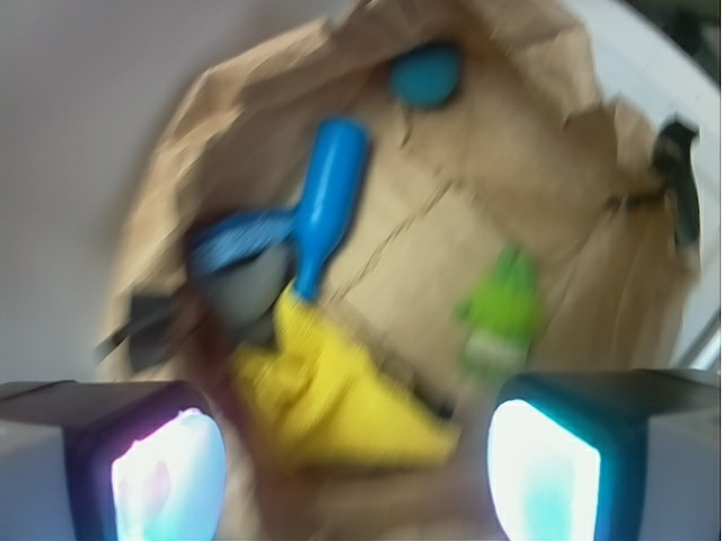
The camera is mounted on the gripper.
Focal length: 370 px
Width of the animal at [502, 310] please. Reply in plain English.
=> 1.6 inches
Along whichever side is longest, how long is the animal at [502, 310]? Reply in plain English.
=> Somewhere around 2.9 inches.
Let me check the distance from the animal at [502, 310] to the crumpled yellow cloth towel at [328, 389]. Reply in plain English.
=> Approximately 4.3 inches.
